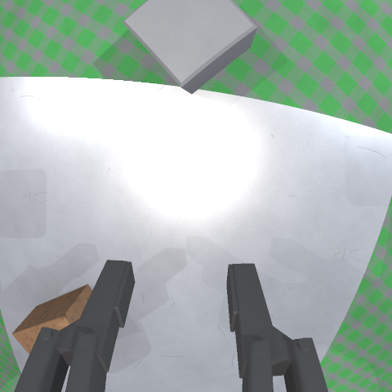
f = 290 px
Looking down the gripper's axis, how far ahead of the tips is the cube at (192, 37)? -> 30 millimeters
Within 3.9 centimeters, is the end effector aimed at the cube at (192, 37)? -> No
